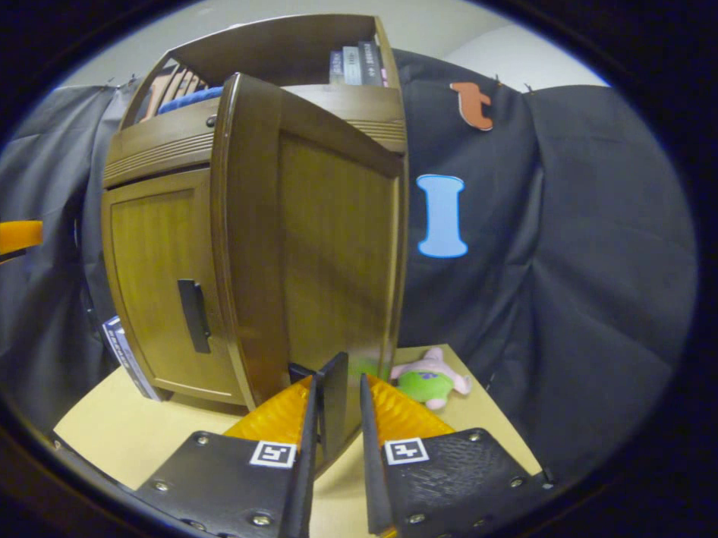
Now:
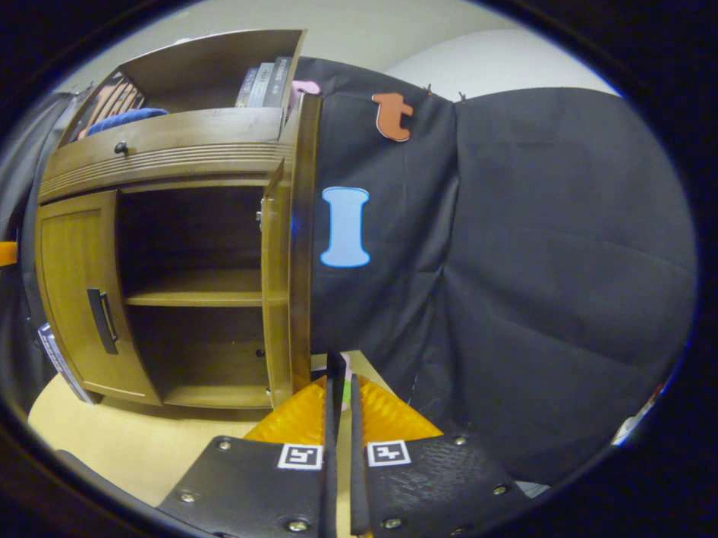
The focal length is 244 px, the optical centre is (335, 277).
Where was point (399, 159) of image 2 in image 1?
[487, 149]
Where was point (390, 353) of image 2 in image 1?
[474, 349]
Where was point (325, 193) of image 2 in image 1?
[420, 180]
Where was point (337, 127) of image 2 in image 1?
[422, 115]
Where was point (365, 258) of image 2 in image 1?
[463, 248]
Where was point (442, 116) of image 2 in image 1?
[516, 107]
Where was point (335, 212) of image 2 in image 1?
[431, 200]
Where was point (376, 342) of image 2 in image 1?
[465, 336]
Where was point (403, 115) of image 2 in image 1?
[483, 105]
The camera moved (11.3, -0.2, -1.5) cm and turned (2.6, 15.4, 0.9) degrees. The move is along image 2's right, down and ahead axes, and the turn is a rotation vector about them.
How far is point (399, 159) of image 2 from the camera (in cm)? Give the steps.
Same point in image 1: (487, 149)
Lens distortion: too large to triangulate
Depth by eye ~ 84.0 cm
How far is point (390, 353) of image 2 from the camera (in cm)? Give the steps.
Same point in image 1: (474, 349)
Lens distortion: too large to triangulate
Depth by eye ~ 105.9 cm
